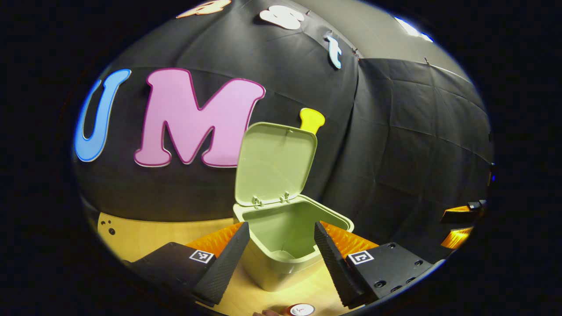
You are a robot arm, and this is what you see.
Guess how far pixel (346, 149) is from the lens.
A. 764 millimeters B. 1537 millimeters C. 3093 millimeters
A. 764 millimeters

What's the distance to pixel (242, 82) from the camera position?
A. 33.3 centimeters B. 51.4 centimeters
A. 33.3 centimeters

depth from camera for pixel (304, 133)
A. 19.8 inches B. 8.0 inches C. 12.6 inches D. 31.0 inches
C. 12.6 inches

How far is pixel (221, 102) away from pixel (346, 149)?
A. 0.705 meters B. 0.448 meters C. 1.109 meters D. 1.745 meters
A. 0.705 meters

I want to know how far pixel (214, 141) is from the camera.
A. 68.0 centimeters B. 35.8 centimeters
B. 35.8 centimeters

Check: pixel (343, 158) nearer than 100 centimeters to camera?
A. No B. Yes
B. Yes

